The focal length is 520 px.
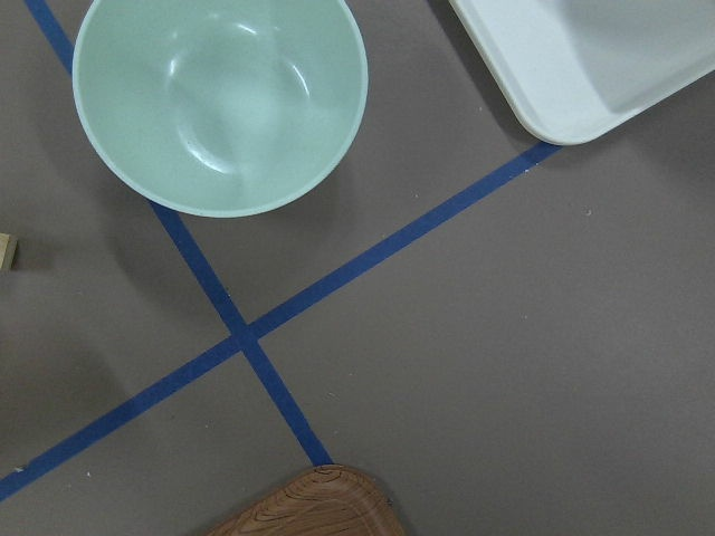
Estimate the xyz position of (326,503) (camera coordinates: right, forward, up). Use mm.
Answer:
(-16, 275, -123)

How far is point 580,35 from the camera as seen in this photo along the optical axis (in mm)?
311

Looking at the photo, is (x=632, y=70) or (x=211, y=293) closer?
(x=211, y=293)

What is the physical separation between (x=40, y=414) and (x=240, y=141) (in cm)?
18.2

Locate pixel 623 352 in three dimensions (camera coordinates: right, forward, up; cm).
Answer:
(15.7, 30.6, -4.9)

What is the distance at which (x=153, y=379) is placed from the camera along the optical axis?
0.283 m

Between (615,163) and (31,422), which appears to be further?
(615,163)

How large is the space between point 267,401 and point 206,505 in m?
0.064

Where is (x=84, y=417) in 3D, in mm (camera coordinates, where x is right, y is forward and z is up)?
(-147, 279, -79)

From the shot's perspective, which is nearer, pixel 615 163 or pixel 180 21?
pixel 180 21

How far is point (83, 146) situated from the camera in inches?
11.25

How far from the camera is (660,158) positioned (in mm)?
315

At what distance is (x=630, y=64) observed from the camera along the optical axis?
313mm

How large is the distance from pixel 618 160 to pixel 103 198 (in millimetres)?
300

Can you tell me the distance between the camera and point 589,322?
0.306 m

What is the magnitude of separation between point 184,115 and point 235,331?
120 mm

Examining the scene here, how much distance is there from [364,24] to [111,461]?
0.283 m

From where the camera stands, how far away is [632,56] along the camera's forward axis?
1.027 feet

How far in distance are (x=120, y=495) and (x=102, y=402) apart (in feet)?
0.166

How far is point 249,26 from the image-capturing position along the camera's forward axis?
0.280m

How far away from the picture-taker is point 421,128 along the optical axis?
30.2 centimetres
